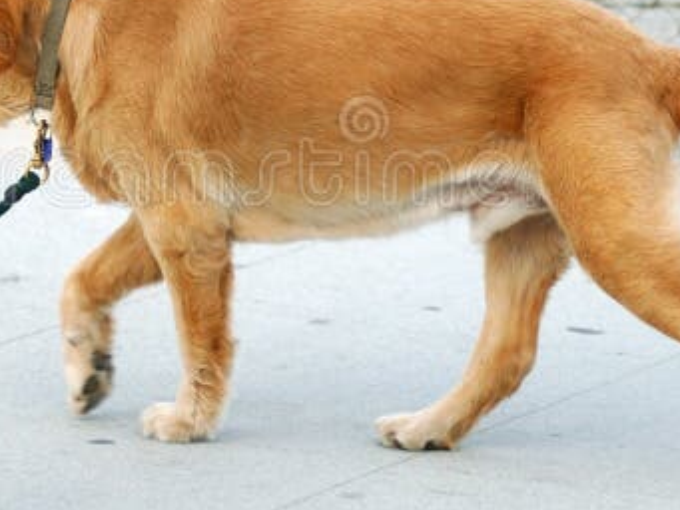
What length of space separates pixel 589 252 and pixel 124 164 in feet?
3.18

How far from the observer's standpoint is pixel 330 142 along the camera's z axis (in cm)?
881

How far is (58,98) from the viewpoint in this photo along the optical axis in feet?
29.2

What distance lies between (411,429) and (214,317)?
44cm

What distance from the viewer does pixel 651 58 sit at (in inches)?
339

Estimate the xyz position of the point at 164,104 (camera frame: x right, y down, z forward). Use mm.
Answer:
(-334, -287, 8725)

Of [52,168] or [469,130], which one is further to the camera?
[52,168]

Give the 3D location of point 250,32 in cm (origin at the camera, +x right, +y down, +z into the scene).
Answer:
(-17, -43, 880)

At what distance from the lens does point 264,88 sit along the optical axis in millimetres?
8791

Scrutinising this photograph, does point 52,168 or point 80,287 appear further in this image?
point 52,168

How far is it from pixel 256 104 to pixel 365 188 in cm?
28

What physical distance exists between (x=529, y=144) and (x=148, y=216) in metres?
0.79

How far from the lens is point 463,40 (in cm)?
863

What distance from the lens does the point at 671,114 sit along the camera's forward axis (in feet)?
28.3

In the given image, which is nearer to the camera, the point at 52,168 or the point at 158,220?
the point at 158,220

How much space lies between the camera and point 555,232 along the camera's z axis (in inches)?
359

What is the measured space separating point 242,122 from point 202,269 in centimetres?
31

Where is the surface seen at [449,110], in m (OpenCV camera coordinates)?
(0.21, -0.27, 8.62)

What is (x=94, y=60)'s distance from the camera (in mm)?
8720

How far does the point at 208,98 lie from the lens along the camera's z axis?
8765 mm

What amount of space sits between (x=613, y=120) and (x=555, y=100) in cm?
13
